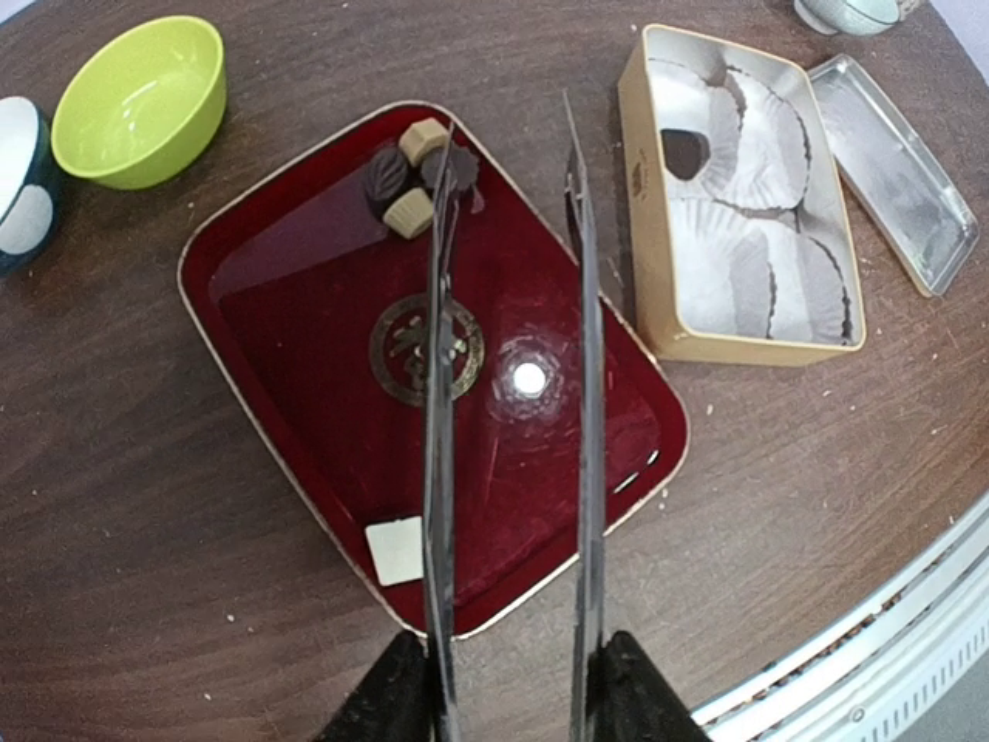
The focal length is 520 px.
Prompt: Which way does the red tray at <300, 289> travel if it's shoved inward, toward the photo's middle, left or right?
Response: right

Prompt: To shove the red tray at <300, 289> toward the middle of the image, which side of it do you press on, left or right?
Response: left

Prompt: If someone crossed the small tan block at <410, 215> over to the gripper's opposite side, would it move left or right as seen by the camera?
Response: right

